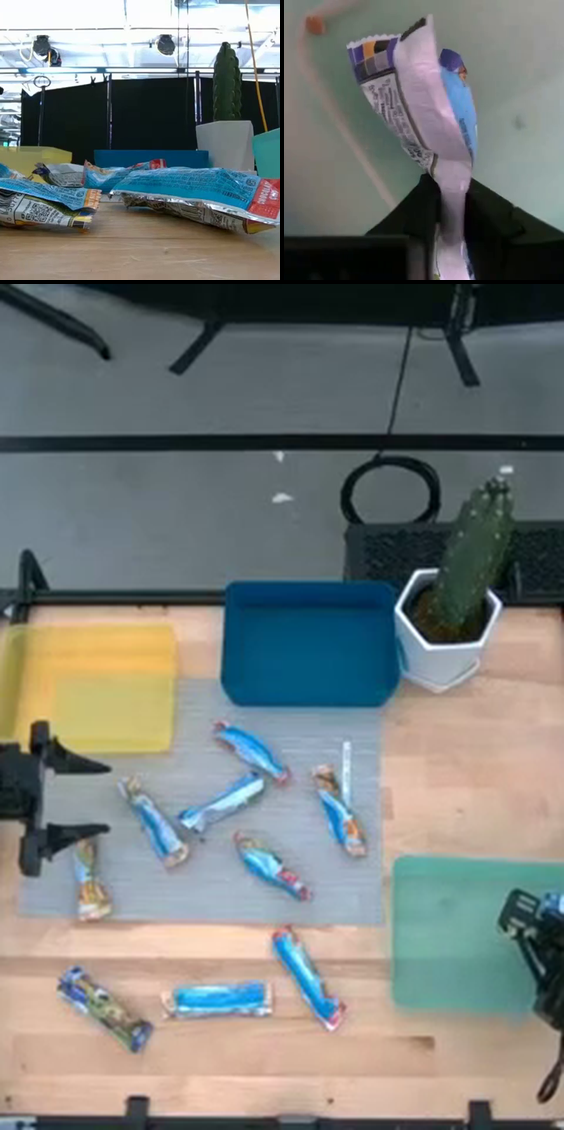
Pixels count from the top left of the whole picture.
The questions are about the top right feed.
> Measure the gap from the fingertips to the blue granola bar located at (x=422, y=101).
4.3 cm
